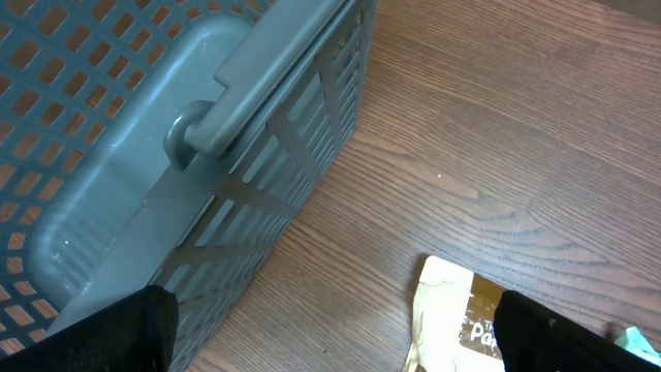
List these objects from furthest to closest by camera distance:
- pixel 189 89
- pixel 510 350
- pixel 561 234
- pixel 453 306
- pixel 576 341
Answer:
pixel 189 89 > pixel 561 234 > pixel 453 306 > pixel 510 350 > pixel 576 341

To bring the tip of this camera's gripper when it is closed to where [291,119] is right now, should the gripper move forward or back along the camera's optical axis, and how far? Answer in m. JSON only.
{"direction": "forward", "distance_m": 0.070}

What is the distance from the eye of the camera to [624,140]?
340mm

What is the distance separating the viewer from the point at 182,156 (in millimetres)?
112

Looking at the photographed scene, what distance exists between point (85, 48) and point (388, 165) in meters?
0.312

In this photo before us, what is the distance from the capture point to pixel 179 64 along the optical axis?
1.295 feet

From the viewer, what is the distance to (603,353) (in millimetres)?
61

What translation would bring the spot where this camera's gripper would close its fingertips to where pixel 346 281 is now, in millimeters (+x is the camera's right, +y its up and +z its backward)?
(16, -64, -251)

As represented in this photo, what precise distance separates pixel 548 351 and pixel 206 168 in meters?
0.110

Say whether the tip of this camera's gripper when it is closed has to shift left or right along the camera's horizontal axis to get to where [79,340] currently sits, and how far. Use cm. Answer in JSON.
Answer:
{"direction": "left", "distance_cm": 4.7}

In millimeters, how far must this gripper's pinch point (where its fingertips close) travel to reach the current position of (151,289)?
48

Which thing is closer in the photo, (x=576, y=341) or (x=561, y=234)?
(x=576, y=341)

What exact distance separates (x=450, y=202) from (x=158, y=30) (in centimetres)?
36.0

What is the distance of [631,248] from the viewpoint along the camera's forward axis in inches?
12.57

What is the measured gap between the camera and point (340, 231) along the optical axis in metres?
0.357

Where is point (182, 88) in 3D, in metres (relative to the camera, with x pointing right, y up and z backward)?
(-0.175, 0.115, -0.390)

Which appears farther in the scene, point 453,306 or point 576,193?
point 576,193

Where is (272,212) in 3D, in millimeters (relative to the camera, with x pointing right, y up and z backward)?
(-43, -18, -241)

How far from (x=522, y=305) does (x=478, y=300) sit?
0.239 meters

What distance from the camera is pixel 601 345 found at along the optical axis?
63 millimetres

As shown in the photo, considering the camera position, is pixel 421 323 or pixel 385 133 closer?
pixel 421 323

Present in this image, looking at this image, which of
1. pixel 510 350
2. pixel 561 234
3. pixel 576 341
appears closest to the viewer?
pixel 576 341

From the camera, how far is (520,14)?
38.1 cm

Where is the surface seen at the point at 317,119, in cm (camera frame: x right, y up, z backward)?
(-0.9, 4.1, -20.5)

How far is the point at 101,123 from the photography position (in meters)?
0.360

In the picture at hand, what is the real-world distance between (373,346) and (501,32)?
0.371 metres

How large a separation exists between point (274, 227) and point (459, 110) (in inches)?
9.40
